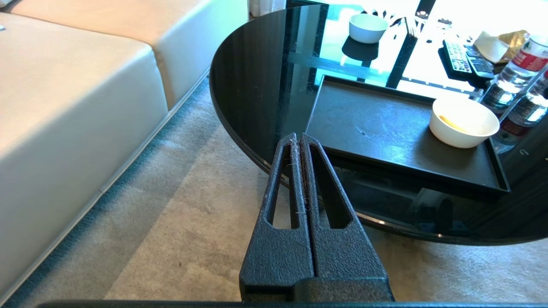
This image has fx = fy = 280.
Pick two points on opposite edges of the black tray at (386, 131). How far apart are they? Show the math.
True size ≈ 36.1 cm
Edge pixels: (312, 111), (499, 162)
Apparent size = √((499 - 312)² + (162 - 111)²) = 194 px
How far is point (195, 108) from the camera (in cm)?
126.1
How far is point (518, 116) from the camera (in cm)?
63.5
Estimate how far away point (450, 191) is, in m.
0.477
